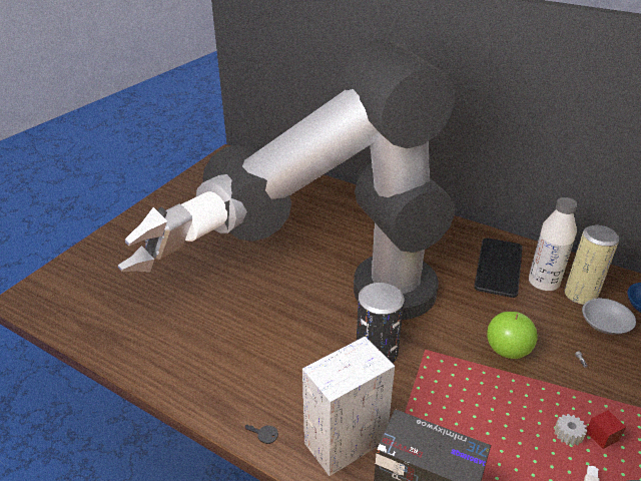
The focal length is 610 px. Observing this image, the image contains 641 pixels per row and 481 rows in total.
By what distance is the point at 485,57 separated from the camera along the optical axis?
107.8 centimetres

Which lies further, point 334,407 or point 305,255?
point 305,255

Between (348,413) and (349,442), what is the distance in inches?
2.44

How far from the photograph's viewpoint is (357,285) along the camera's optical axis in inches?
41.07

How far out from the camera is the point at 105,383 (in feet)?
3.064

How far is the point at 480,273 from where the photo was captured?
1.106 meters

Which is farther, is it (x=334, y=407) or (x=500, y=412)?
(x=500, y=412)

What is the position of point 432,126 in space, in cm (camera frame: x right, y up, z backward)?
(14.8, 15.1, -82.1)

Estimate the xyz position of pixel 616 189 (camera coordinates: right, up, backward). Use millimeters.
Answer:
(513, 88, -1082)

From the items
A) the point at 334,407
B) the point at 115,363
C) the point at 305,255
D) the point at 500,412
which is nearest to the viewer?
the point at 334,407

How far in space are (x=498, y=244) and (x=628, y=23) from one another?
1.399 ft

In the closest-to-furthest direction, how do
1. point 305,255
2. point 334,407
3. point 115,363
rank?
point 334,407 < point 115,363 < point 305,255

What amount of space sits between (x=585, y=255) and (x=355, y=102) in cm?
46.5

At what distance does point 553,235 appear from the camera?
1016 millimetres

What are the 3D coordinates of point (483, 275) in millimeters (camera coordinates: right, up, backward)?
(289, -62, -1102)

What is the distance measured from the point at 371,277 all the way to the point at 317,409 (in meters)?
0.354

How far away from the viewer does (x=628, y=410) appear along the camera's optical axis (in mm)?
882

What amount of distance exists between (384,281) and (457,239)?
250 mm

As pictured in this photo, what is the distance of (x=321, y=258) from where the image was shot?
115.3 cm

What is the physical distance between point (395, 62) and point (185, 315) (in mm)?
538

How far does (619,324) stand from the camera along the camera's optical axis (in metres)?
1.011

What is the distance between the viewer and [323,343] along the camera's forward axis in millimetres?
982
